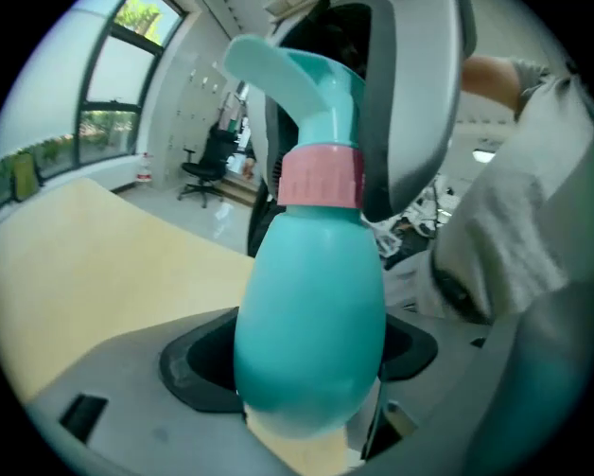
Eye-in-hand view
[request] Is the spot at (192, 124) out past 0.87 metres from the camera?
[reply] Yep
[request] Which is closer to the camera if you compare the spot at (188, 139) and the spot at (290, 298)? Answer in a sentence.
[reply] The spot at (188, 139) and the spot at (290, 298) differ in depth, and the closer of them is the spot at (290, 298).
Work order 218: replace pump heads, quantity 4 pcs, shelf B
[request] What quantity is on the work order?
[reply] 4 pcs
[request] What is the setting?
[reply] An indoor room with windows
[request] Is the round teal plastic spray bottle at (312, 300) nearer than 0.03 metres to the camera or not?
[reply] Nope
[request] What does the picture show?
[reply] A fisheye view of a gripper close to a teal object with a pink collar, with a room behind it.
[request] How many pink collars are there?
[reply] One
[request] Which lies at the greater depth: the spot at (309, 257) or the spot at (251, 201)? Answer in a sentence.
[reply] In terms of distance to the camera, between the spot at (309, 257) and the spot at (251, 201) the larger belongs to the spot at (251, 201).
